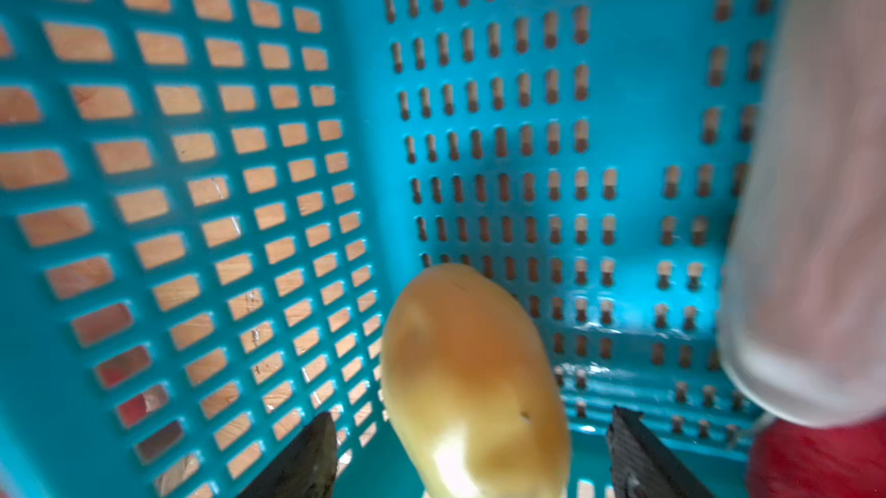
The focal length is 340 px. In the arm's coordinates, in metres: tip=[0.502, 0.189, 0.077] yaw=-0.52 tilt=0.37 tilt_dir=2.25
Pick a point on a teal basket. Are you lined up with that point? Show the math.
Teal basket: at (295, 120)
Going straight down, the gripper lands at: (471, 423)
Gap right in the image: about -0.073 m
Gap up in the image: about 0.075 m
Image right, in the arm's axes = (cos(yaw), sin(yaw)) = (cos(-0.52), sin(-0.52)) = (0.868, -0.497)
Image up, in the arm's axes = (-sin(yaw), cos(yaw)) = (0.497, 0.868)
Move = gap right * image right + gap up * image up = -0.073 * (0.868, -0.497) + 0.075 * (0.497, 0.868) = (-0.026, 0.101) m
Goal = tip + move = (0.502, 0.189) + (-0.026, 0.101) = (0.476, 0.290) m
Length of the move = sqrt((-0.026)^2 + 0.101^2) = 0.104 m
Lined up (within 0.02 m)? 0.104 >= 0.02, so no
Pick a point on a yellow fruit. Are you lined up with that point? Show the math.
Yellow fruit: at (477, 414)
Going straight down, the gripper lands at: (471, 423)
Gap right in the image: about 0.001 m
Gap up in the image: about 0.002 m
Image right, in the arm's axes = (cos(yaw), sin(yaw)) = (cos(-0.52), sin(-0.52)) = (0.868, -0.497)
Image up, in the arm's axes = (-sin(yaw), cos(yaw)) = (0.497, 0.868)
Move = gap right * image right + gap up * image up = 0.001 * (0.868, -0.497) + 0.002 * (0.497, 0.868) = (0.002, 0.001) m
Goal = tip + move = (0.502, 0.189) + (0.002, 0.001) = (0.504, 0.190) m
Length of the move = sqrt(0.002^2 + 0.001^2) = 0.002 m
Lined up (within 0.02 m)? 0.002 < 0.02, so yes
